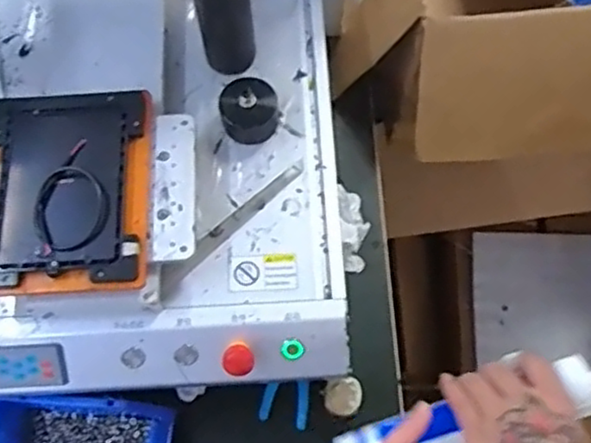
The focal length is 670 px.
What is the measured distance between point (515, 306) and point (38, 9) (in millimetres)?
975

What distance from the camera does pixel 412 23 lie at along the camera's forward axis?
0.75 metres

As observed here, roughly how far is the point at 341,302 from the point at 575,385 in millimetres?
208

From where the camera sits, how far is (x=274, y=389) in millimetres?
730

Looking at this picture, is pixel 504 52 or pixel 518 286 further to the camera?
pixel 518 286

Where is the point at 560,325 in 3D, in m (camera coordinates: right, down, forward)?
(0.506, 0.199, 1.290)

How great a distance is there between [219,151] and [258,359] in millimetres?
215

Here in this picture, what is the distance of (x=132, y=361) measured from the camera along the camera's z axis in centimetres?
63.7

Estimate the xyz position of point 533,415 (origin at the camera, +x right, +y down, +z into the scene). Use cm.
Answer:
(17.7, 14.5, 50.3)

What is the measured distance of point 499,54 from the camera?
762 mm

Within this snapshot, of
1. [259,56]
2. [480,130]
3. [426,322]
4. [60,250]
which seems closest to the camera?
[60,250]

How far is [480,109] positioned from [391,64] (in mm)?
122

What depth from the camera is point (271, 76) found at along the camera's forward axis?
2.343 ft

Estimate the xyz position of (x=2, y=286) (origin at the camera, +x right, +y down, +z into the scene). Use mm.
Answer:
(-259, 58, 588)

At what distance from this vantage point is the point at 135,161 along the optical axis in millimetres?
620

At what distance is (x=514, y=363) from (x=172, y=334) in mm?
305

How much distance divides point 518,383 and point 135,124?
0.41 meters

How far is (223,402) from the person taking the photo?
728 mm

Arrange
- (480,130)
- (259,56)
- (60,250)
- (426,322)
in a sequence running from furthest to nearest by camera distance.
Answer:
(426,322) → (480,130) → (259,56) → (60,250)

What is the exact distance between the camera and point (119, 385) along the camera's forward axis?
25.64 inches

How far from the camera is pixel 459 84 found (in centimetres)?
78.3

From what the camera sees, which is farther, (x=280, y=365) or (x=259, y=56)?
(x=259, y=56)
